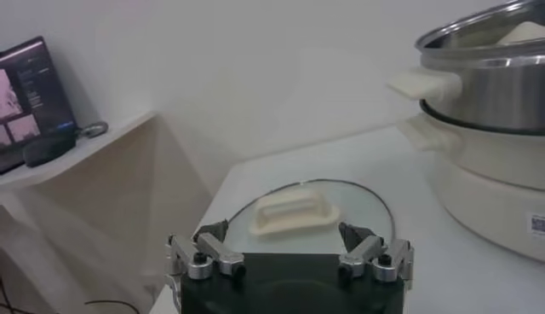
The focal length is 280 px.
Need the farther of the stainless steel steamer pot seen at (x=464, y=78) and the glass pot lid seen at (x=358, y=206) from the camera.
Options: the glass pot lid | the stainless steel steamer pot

the glass pot lid

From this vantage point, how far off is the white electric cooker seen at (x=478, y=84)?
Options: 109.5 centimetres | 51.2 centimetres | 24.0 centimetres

24.0 centimetres

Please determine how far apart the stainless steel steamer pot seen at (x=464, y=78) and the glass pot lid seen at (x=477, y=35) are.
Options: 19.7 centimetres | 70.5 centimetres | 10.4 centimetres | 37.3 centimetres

19.7 centimetres

